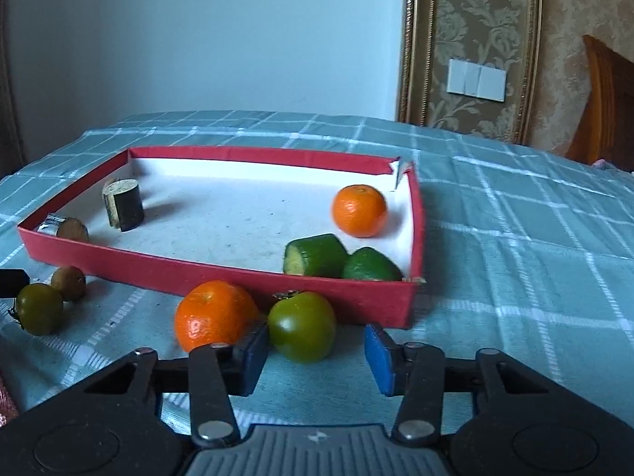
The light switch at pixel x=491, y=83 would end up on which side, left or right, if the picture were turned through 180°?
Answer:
Left.
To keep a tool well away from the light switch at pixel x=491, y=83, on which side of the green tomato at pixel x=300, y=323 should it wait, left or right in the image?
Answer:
Left.
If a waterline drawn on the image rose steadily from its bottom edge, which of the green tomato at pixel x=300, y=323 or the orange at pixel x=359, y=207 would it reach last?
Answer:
The orange.
